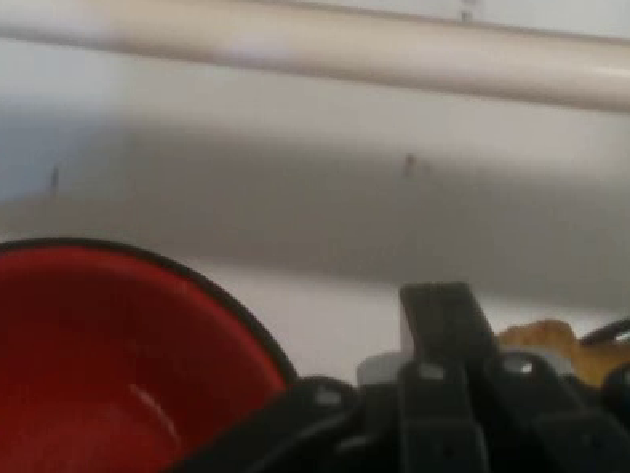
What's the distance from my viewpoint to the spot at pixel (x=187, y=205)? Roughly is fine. approximately 35 cm
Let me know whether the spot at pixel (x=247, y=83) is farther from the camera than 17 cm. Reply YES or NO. YES
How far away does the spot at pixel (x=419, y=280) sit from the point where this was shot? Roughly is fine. approximately 34 cm
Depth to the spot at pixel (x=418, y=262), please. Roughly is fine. approximately 35 cm
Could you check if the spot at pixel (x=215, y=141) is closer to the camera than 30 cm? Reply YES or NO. NO
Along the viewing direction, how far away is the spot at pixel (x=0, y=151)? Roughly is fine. approximately 35 cm
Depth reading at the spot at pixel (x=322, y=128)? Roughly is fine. approximately 36 cm
